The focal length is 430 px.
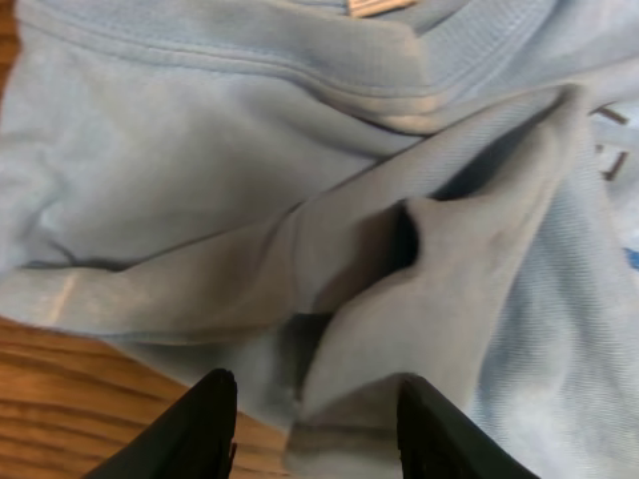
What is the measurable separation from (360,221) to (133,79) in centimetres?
7.1

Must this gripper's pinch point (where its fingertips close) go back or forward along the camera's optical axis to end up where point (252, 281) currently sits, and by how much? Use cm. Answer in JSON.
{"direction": "forward", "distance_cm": 1.7}

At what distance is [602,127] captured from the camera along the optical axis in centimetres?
11.4

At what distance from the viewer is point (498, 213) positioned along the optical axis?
0.319 feet

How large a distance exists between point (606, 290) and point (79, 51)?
145mm

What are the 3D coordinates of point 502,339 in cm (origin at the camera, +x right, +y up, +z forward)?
(4.6, -2.5, 10.7)

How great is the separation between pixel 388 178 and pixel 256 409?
71mm

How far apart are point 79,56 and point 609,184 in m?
0.143

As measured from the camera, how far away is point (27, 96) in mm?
116

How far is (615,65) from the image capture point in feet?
0.363

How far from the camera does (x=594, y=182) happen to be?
3.92 inches

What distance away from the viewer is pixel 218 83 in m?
0.115

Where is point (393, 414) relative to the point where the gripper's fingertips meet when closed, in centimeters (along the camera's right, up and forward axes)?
(1.8, -0.7, 0.6)

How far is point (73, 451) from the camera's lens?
123mm

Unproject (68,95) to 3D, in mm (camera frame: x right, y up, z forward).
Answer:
(-67, 38, 114)

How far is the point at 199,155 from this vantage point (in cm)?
11.6

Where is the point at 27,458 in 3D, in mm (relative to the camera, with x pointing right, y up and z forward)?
(-83, -63, 122)

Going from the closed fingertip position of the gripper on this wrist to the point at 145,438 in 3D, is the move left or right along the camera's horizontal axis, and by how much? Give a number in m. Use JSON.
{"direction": "left", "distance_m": 0.025}

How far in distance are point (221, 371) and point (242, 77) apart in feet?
0.246

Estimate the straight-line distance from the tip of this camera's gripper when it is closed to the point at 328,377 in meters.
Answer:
0.005

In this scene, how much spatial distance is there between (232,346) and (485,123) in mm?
86

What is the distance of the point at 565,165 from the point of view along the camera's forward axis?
0.098m
